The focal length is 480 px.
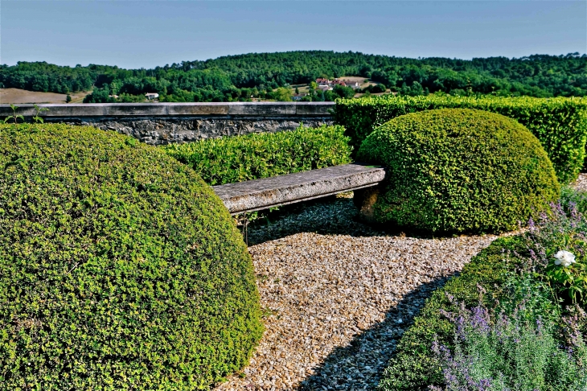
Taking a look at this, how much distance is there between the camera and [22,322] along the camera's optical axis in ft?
8.43

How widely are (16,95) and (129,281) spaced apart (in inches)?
391

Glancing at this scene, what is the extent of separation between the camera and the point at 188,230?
121 inches

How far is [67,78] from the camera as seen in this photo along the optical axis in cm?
1143

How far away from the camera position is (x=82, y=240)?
2746mm

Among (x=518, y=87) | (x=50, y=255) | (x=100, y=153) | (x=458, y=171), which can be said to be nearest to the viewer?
(x=50, y=255)

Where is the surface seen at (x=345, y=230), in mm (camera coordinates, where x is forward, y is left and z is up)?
(6281, -675, -455)

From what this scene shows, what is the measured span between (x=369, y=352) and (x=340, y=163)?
4295mm

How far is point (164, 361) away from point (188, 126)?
6206 millimetres

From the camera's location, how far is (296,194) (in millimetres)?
5398

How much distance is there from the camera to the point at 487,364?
2.78m

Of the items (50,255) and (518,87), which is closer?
(50,255)

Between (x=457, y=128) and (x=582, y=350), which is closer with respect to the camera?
(x=582, y=350)

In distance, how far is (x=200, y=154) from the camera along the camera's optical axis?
596 centimetres

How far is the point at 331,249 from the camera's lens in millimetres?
5633

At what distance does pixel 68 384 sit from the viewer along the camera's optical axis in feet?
8.72

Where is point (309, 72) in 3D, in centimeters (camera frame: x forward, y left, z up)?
(1459, -50, 371)

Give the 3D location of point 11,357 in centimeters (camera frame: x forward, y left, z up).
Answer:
(254, 148, -85)

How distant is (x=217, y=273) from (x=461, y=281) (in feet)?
6.85

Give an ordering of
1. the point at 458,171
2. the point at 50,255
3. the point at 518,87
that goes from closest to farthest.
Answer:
the point at 50,255 < the point at 458,171 < the point at 518,87

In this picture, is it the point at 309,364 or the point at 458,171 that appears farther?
the point at 458,171

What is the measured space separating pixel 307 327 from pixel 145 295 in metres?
1.71

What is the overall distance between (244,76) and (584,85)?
34.4 feet
